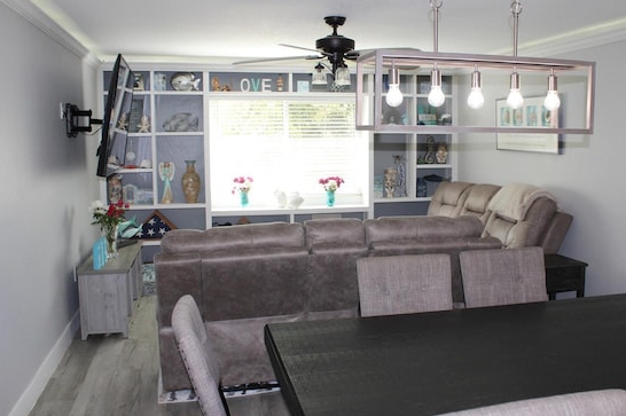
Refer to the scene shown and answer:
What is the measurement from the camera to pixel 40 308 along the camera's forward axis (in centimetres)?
374

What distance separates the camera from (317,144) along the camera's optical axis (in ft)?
23.0

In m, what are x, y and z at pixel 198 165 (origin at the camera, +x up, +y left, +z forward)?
(0.50, 1.33, 6.74)

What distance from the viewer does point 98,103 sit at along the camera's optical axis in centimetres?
618

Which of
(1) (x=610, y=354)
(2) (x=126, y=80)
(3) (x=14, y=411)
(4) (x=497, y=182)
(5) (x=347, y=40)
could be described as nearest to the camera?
(1) (x=610, y=354)

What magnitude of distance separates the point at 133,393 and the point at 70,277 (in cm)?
140

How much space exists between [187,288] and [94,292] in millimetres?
1462

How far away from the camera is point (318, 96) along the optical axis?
265 inches

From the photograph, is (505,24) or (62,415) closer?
(62,415)

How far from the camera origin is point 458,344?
2.27 metres

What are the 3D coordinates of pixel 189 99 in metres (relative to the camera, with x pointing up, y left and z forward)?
(1.25, 1.41, 6.61)

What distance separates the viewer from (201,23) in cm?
434

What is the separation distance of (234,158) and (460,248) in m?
3.83

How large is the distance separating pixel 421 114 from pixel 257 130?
1.99 m

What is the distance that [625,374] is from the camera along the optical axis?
1.98 m

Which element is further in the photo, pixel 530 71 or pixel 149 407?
pixel 149 407

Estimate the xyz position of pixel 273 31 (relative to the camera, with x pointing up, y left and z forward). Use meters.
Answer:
(1.42, 0.32, 4.62)

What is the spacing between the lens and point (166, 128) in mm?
6581

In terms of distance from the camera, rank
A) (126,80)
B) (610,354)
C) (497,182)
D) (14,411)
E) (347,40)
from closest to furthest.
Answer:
(610,354) → (14,411) → (347,40) → (126,80) → (497,182)

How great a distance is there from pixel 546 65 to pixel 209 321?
231 centimetres

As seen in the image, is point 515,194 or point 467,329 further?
point 515,194

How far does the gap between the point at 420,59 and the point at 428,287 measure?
4.05 feet

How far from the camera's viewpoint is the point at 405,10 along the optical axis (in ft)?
12.8
